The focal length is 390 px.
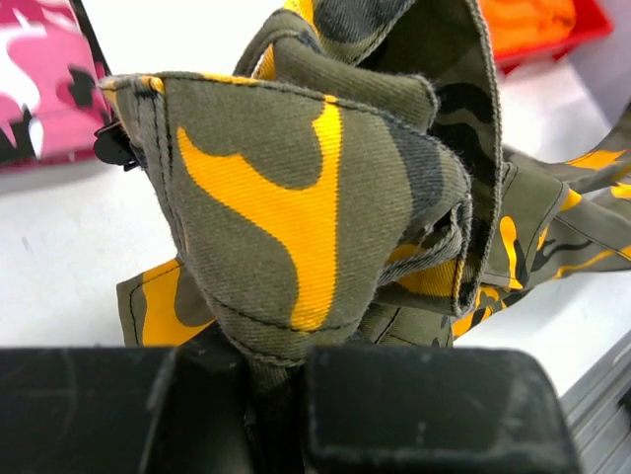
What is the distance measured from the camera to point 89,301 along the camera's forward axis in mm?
340

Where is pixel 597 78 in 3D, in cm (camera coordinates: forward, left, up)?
(69.8, -52.9, 29.5)

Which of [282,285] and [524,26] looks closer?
[282,285]

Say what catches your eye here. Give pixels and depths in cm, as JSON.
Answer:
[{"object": "bunched cloth", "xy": [296, 197], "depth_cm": 7.4}]

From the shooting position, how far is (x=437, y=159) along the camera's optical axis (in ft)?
0.256

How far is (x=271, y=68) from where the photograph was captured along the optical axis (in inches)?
3.54

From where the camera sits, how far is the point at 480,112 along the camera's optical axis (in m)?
0.109

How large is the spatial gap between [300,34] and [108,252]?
33.0 centimetres

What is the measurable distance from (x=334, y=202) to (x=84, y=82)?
0.347 meters

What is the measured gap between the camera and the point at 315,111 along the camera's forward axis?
7.4cm

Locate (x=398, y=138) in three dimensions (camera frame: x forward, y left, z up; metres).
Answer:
(0.076, -0.018, 0.020)

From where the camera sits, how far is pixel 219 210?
0.229 feet

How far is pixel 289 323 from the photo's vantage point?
0.223 feet

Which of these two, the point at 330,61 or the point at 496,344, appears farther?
the point at 496,344

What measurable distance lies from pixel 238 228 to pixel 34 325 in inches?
13.30

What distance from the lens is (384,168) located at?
75 millimetres

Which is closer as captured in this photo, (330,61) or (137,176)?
(330,61)

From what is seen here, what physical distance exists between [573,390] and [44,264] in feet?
2.010
